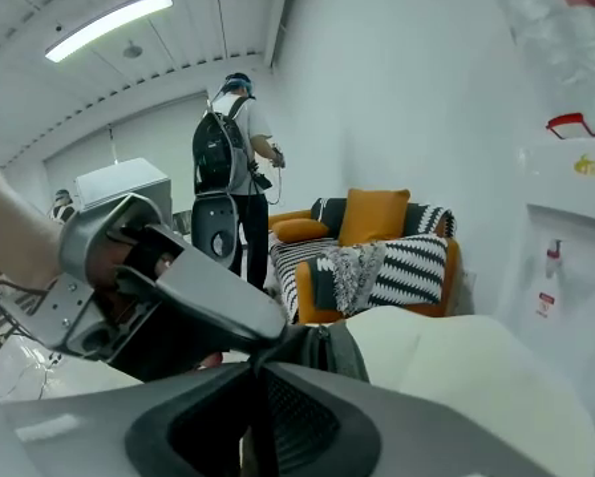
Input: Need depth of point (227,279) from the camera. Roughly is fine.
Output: Seen from the camera, point (227,279) lies at a depth of 10 cm.
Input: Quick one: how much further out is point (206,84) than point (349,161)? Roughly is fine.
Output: The additional distance from the camera to point (206,84), beyond point (349,161), is 94 cm.
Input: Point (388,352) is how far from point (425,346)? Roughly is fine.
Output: Point (388,352) lies at a distance from point (425,346) of about 9 cm.
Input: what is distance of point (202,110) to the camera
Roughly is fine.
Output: The depth of point (202,110) is 259 cm.
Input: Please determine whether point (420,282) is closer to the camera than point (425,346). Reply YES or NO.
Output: NO.
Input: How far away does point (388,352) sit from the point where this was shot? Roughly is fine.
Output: Point (388,352) sits 42 cm from the camera.
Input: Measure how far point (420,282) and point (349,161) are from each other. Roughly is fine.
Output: Point (420,282) and point (349,161) are 110 cm apart.
